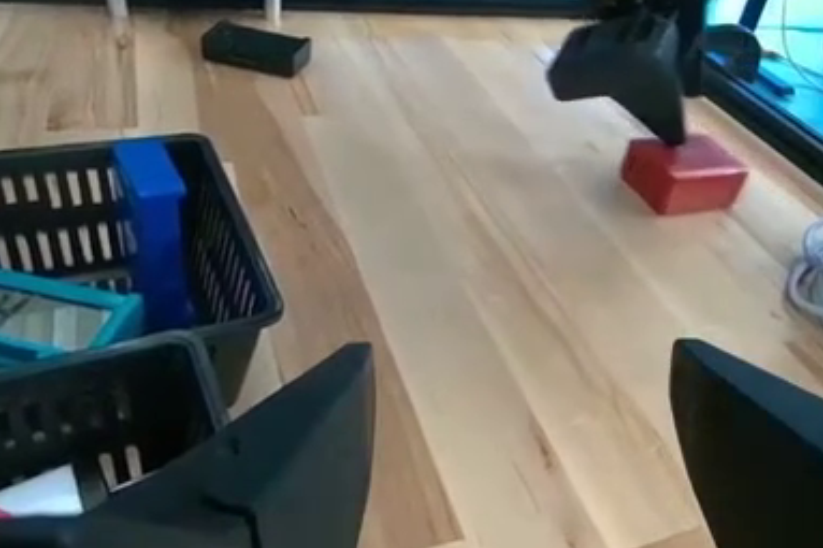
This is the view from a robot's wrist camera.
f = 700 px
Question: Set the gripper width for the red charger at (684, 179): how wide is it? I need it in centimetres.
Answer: Approximately 3.7 cm

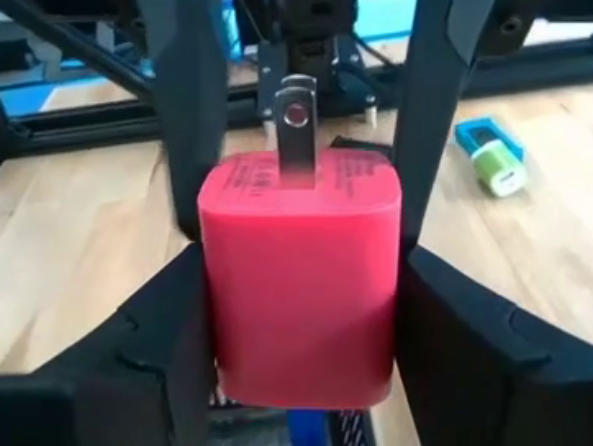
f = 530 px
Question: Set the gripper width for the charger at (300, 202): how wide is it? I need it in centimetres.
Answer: Approximately 3.0 cm

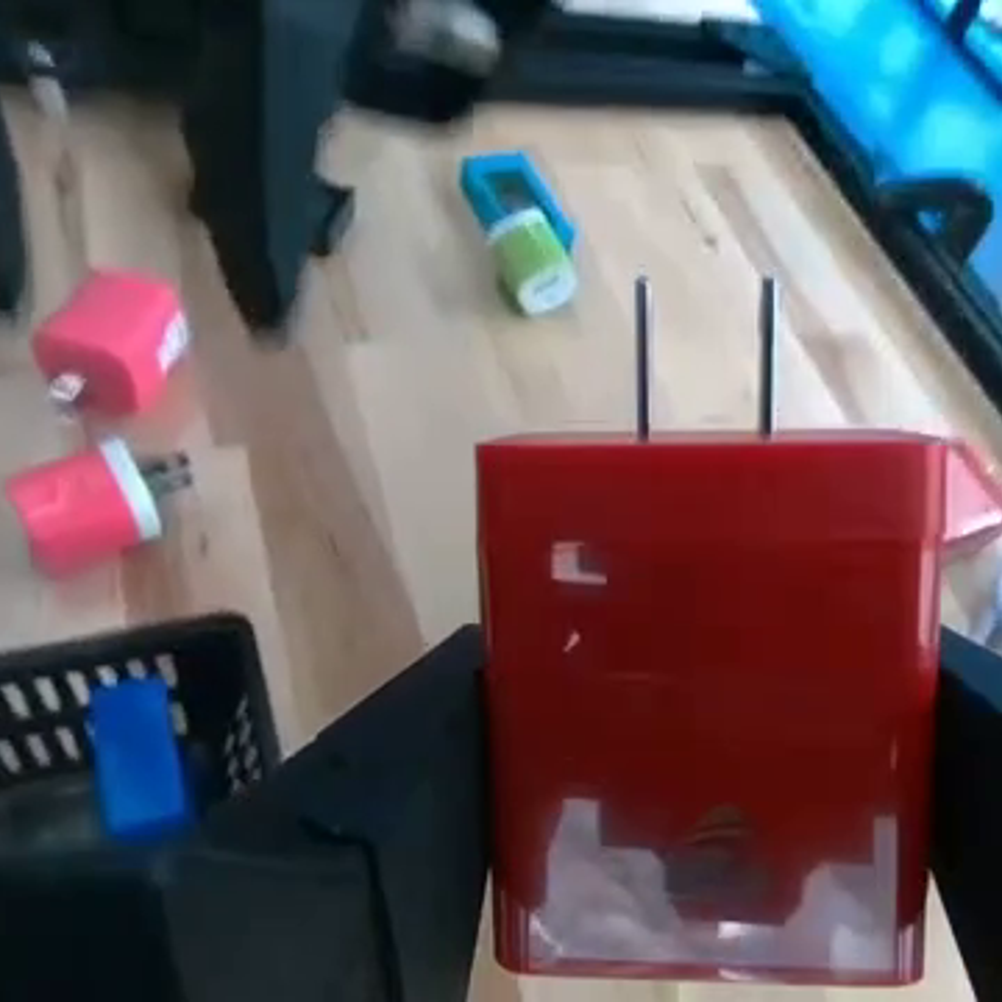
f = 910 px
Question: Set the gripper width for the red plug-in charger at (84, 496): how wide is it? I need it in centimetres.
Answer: Approximately 3.1 cm

